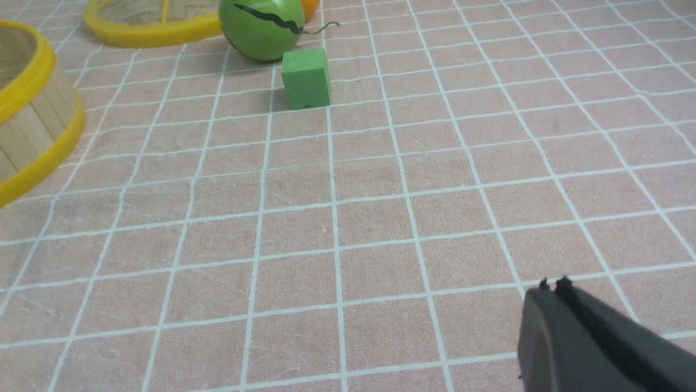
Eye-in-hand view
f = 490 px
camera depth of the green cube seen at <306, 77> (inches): 15
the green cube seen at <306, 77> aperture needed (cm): 4
